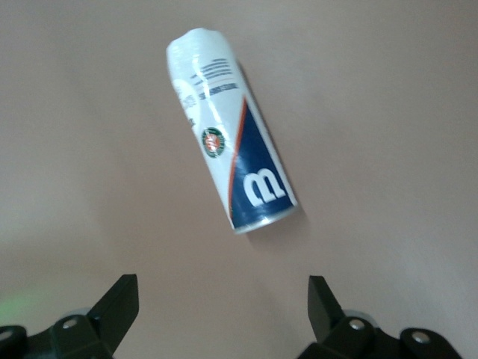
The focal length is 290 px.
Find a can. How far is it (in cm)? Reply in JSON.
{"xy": [219, 108], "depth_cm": 28.2}
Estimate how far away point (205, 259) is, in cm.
37.6
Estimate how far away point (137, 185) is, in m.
0.396
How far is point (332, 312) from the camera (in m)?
0.117
